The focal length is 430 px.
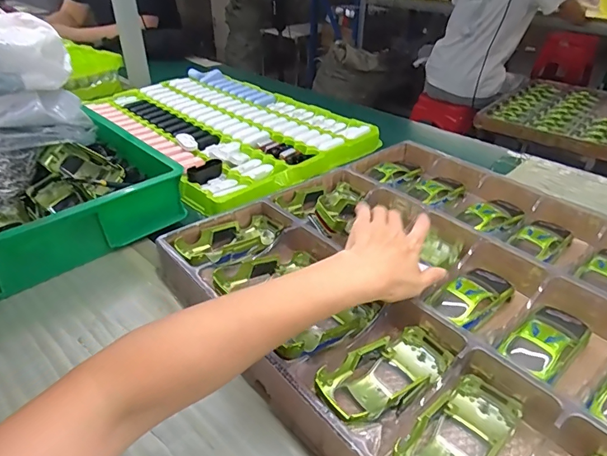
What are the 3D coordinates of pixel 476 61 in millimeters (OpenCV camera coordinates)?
(719, -693, 1812)

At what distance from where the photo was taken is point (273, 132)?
33.12 inches

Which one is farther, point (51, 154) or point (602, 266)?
point (51, 154)

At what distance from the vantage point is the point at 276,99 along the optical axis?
3.325 feet

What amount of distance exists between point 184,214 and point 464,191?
413 mm

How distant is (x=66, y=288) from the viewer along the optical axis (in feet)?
1.626

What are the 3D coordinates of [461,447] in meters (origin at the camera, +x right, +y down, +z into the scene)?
(0.125, 0.174, 0.344)

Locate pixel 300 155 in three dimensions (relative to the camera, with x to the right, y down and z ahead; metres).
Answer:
(-0.005, -0.126, 0.750)

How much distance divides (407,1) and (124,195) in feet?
8.393

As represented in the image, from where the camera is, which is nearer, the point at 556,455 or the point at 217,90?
the point at 556,455

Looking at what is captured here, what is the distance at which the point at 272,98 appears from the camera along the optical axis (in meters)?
1.014

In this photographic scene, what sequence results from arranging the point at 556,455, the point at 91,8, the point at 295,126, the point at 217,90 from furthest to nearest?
the point at 91,8, the point at 217,90, the point at 295,126, the point at 556,455

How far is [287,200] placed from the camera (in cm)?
60.3

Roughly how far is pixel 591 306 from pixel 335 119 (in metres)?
0.603

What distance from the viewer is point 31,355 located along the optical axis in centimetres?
44.8

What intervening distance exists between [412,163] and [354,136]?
0.139 meters

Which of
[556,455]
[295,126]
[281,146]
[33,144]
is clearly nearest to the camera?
[556,455]

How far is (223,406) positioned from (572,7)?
2.144 meters

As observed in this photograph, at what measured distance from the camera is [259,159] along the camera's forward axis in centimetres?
76.2

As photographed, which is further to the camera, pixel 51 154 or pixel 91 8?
pixel 91 8

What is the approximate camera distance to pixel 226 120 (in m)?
0.886

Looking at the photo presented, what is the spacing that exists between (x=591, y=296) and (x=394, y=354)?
213 millimetres

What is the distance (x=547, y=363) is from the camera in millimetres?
383
